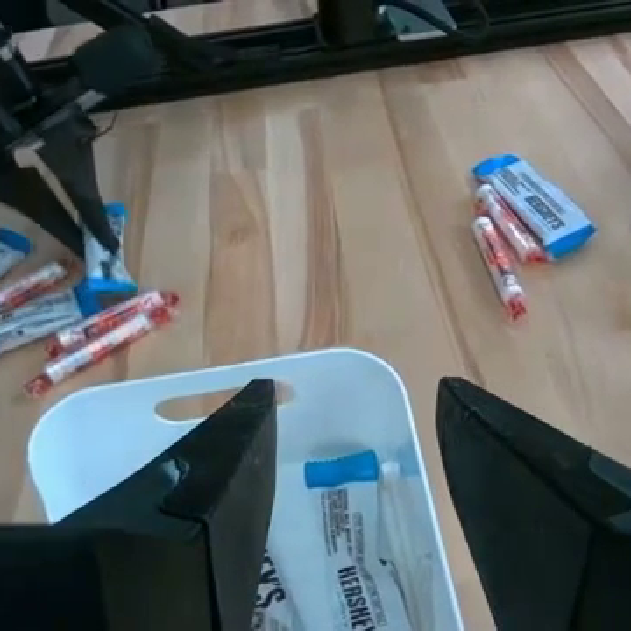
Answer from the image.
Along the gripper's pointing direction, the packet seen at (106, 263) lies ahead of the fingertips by 240 mm.
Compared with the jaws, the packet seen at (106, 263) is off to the left.
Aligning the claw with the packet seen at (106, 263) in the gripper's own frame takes 141 mm to the left and 41 mm down.
